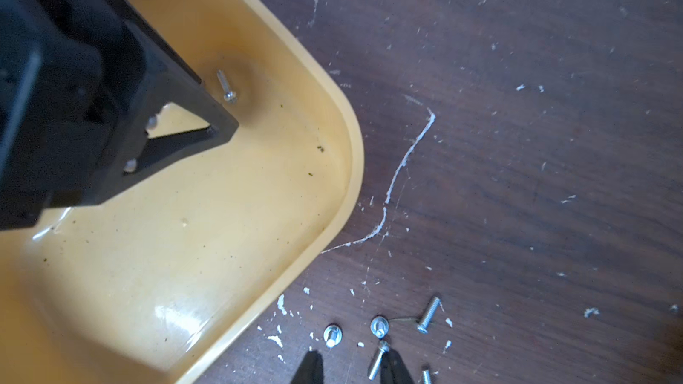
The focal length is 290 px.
How much space is there between your fingertips and the short screw at column 382, row 344 in centimeters?
Around 10.3cm, I'd say.
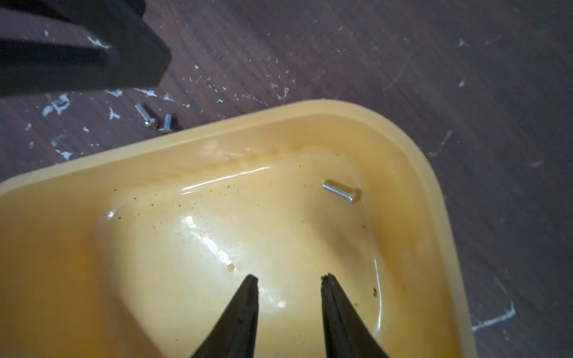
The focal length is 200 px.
How much space is there between your fingertips and the screw at column 150, row 121 in centimeters?
Around 15.6cm, I'd say.
